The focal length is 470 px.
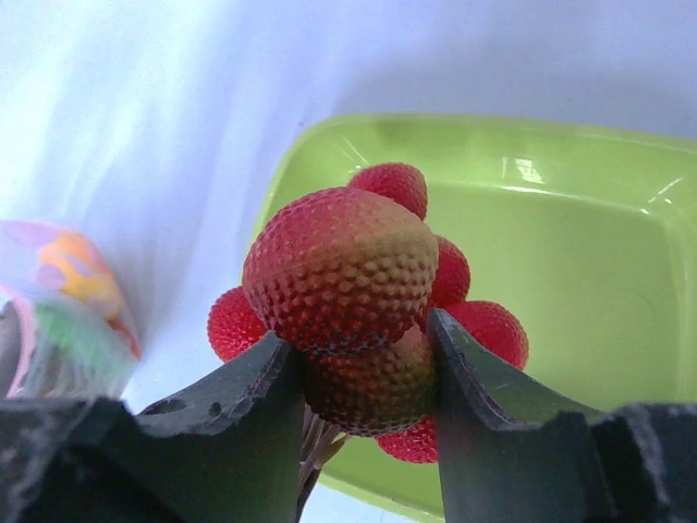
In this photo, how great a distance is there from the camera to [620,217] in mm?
363

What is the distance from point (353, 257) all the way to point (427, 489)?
28.1cm

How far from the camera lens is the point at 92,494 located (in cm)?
3.5

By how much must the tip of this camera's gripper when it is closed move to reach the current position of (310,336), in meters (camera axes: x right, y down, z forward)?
(-0.015, -0.001, -0.046)

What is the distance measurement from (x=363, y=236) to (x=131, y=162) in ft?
1.729

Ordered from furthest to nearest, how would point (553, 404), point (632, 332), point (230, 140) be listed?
1. point (230, 140)
2. point (632, 332)
3. point (553, 404)

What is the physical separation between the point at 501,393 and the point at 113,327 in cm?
42.9

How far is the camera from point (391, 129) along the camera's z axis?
1.222 ft

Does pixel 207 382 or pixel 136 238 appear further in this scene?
pixel 136 238

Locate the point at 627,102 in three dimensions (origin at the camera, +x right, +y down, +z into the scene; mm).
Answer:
(239, -136, 386)

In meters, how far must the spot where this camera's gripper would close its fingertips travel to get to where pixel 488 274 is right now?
0.265

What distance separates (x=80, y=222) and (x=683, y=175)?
1.946ft

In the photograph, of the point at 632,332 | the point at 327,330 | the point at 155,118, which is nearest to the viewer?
the point at 327,330

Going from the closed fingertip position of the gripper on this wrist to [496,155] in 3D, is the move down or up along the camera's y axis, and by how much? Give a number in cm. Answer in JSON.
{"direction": "up", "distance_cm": 10.2}

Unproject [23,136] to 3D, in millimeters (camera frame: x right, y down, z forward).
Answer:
(-416, -160, 617)

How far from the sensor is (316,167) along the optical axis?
406mm

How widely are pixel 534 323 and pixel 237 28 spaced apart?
0.455m

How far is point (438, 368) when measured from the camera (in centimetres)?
11.2

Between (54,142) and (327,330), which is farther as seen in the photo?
(54,142)

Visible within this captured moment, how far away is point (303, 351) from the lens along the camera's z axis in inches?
4.30

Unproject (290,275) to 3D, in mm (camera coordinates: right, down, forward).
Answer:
(-12, 3, 99)

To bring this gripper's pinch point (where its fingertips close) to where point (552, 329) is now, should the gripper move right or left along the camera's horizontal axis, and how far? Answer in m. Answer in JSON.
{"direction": "right", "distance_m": 0.156}

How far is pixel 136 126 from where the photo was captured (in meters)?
0.558

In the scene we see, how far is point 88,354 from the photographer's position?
1.183 ft

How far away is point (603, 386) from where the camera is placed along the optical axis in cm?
34.4

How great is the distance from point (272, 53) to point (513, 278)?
35.5 cm

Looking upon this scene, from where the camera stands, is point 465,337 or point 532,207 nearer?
point 465,337
